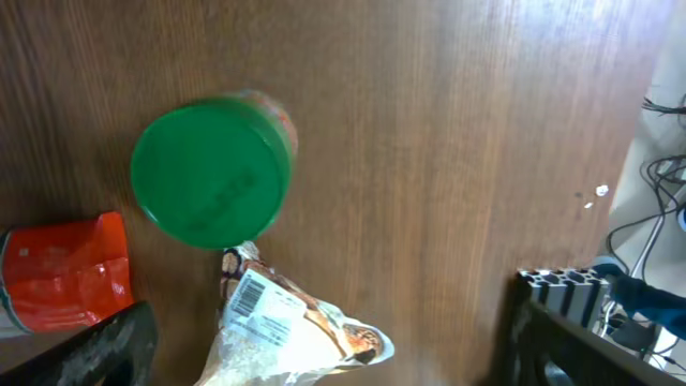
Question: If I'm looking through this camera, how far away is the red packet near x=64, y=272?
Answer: Around 0.224 m.

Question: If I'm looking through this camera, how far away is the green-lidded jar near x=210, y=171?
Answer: Around 0.150 m.

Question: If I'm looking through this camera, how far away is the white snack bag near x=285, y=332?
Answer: Around 0.232 m.

